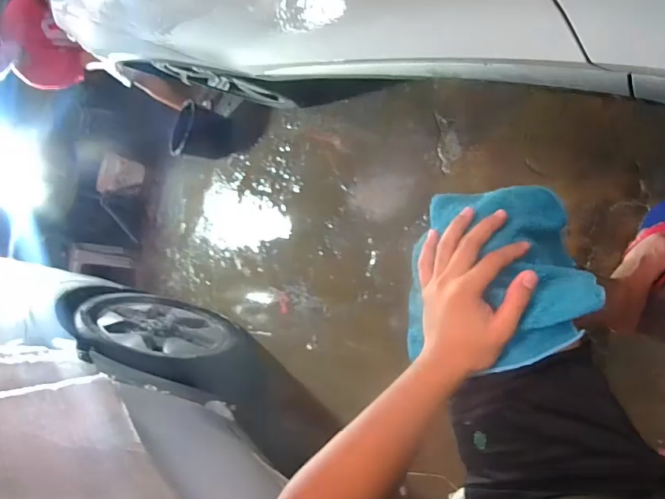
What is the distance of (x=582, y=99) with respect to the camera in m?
0.91

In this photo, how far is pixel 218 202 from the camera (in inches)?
81.63

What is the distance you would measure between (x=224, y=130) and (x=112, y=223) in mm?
1135

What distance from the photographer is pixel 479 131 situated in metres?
1.08

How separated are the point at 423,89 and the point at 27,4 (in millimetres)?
1511

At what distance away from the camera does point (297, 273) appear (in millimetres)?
1578

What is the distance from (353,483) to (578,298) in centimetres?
28.0

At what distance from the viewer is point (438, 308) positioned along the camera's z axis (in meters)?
0.46

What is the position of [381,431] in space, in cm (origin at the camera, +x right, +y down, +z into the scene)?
(4.1, 16.9, 43.2)

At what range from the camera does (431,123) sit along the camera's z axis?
1220 millimetres

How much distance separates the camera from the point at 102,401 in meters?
0.84

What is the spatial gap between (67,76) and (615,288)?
82.99 inches

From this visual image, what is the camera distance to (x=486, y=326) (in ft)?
1.43

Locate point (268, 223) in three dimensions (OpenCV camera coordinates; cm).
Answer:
(-23.2, -9.0, 172.9)

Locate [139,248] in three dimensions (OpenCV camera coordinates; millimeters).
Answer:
(-1170, -9, 2760)

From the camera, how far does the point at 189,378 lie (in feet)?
4.51
